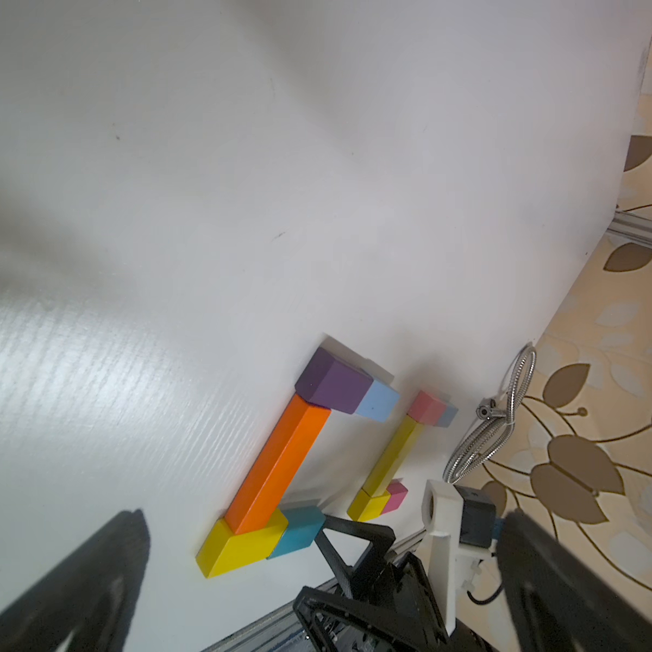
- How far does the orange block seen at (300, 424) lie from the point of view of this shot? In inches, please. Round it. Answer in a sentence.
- The orange block seen at (300, 424) is at a depth of 9 inches.
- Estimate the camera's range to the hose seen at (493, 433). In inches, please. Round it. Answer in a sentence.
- The distance between the lens and the hose seen at (493, 433) is 25 inches.
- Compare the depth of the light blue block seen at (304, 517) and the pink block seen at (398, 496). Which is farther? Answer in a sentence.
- Seen from the camera, of the light blue block seen at (304, 517) and the pink block seen at (398, 496) the further one is the pink block.
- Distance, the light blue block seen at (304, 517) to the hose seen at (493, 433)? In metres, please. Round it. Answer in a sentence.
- The actual distance between the light blue block seen at (304, 517) and the hose seen at (493, 433) is close to 0.46 metres.
